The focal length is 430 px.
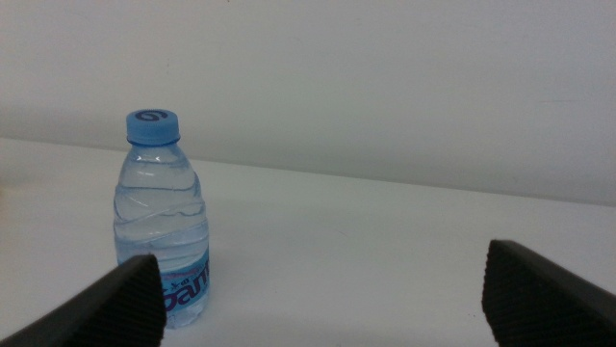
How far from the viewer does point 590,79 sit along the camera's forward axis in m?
0.561

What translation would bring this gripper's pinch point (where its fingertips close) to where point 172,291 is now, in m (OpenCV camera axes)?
(-0.098, 0.049, 0.188)

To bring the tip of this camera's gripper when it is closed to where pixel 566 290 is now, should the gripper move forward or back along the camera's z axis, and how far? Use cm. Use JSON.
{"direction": "back", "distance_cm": 3.0}

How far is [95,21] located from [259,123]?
25.3 cm

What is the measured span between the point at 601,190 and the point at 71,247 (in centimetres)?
68.3

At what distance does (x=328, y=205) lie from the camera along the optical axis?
1.706ft

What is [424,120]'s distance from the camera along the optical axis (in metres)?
0.604

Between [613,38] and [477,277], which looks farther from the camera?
[613,38]

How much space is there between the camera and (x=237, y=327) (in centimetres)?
34.0

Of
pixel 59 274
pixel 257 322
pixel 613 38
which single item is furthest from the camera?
pixel 613 38

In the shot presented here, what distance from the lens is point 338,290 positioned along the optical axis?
1.271ft

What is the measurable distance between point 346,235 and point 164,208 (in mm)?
229

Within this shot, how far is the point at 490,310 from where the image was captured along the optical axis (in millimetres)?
113

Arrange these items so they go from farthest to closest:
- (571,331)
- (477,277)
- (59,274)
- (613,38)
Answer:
(613,38)
(477,277)
(59,274)
(571,331)

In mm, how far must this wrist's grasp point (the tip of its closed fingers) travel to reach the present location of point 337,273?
298

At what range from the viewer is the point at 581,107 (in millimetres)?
578

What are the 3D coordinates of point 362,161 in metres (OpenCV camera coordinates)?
(0.089, -0.021, 0.637)

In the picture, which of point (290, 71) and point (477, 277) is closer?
point (477, 277)

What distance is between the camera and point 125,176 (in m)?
0.285

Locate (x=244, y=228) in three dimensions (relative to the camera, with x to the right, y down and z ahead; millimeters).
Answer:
(-60, 56, 458)

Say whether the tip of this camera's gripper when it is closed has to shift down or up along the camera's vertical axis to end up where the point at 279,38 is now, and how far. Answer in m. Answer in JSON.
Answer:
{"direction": "up", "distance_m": 0.212}

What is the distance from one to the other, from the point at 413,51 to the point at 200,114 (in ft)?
0.998

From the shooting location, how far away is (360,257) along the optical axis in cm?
43.3

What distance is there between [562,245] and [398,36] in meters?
0.313

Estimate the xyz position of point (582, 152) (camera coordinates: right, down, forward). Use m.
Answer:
(0.390, -0.032, 0.606)

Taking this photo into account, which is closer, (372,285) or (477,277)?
(372,285)

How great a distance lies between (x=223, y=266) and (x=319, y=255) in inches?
3.68
